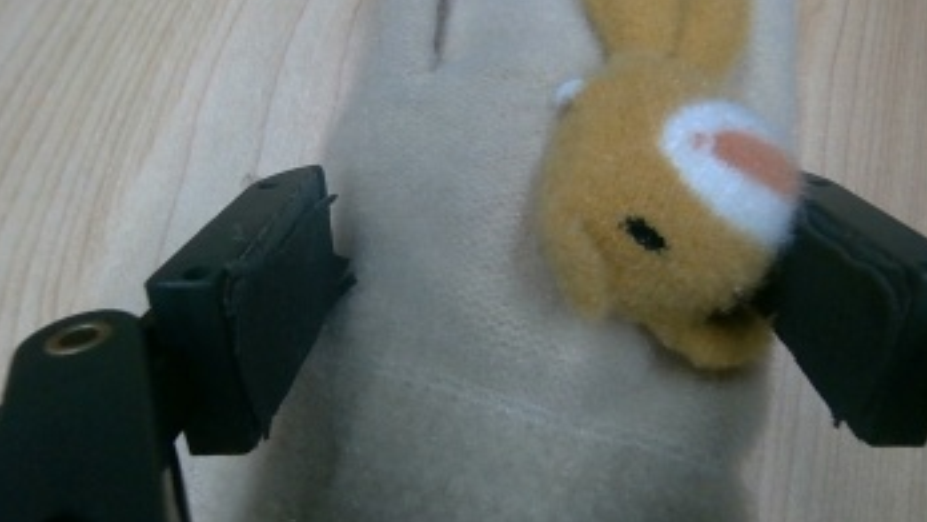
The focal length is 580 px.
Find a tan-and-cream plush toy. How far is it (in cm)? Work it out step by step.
Location: (669, 195)
Endpoints: (555, 131), (776, 131)
Size in the image = 776 - 555 = 221 px
Real size ~ 2.8 cm
Distance = focal length * real size / size in the image = 580 * 2.8 / 221 = 7.3 cm
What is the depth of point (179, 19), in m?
0.143
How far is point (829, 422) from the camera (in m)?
0.116
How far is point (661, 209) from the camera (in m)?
0.073
